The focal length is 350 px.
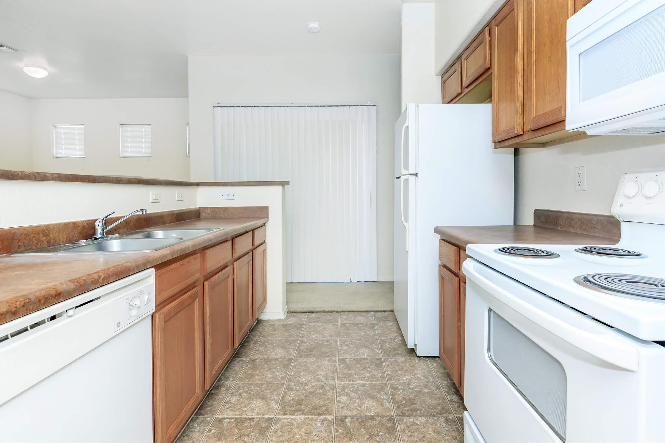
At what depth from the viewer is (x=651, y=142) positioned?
53.4 inches

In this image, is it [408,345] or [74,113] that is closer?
[408,345]

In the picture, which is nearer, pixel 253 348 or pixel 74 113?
pixel 253 348

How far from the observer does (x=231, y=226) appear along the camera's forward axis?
214cm

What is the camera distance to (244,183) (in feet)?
10.0

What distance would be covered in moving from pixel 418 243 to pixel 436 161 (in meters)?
0.53

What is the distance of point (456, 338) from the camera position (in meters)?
1.74

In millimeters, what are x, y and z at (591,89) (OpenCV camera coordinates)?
(777, -395, 1051)

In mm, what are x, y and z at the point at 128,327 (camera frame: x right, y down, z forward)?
(-615, 320, 1060)

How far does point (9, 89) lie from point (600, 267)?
7.54 m

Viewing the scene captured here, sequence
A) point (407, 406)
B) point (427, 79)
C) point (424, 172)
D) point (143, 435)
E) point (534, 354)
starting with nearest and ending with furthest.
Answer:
point (534, 354) < point (143, 435) < point (407, 406) < point (424, 172) < point (427, 79)

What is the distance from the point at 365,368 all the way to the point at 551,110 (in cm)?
168

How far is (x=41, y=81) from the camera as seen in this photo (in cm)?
502

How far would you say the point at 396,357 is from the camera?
2283mm

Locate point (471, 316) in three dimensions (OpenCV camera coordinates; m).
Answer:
(0.53, 0.36, 1.34)

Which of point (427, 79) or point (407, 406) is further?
point (427, 79)

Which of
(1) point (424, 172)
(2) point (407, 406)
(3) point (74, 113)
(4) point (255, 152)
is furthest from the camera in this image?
(3) point (74, 113)

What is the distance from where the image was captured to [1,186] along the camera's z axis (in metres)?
1.26

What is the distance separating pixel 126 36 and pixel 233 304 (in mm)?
3325

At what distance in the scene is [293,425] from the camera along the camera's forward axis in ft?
5.30

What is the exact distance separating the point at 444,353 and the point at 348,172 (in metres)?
2.73

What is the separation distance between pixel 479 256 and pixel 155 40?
409cm

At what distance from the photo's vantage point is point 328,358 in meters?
2.29
